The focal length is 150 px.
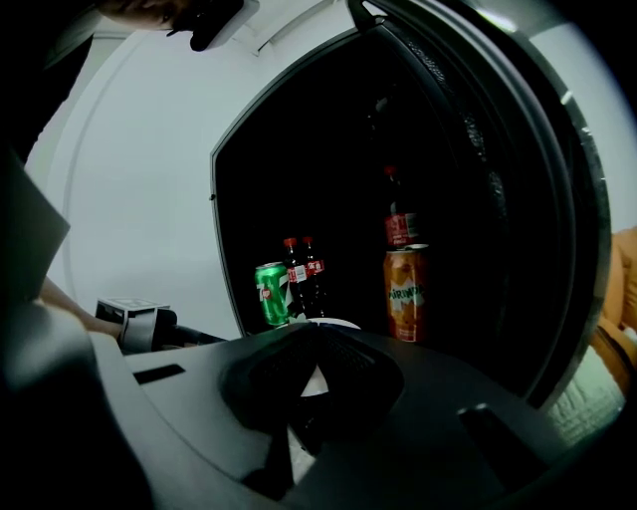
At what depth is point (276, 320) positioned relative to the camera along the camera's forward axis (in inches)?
10.36

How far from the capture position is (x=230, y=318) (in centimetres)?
49.5

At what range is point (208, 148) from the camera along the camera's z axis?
44.7 cm

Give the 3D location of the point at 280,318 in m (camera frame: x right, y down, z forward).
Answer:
(-0.073, 0.125, 0.264)

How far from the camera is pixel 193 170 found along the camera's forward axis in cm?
41.3

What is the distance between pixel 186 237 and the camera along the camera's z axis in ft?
1.32

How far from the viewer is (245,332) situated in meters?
0.25

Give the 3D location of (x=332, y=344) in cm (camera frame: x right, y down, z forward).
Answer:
(0.9, 6.2, 9.1)

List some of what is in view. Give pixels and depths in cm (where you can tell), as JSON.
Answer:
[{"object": "black fridge door", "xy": [517, 199]}, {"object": "green soda can", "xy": [270, 294], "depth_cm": 25.9}, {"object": "orange soda can", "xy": [402, 294]}]

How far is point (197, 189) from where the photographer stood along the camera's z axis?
1.409ft

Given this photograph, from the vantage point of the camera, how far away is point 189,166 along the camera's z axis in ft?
1.31
